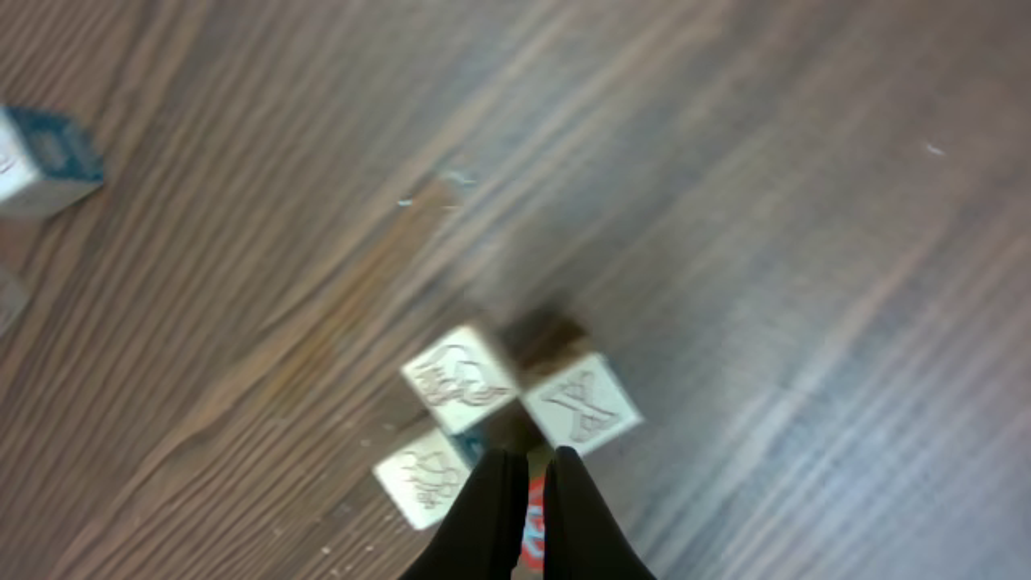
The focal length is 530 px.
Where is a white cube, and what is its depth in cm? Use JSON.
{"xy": [459, 376], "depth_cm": 18.1}
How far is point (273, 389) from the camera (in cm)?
21.9
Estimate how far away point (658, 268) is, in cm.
20.1
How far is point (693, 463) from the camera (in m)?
0.21
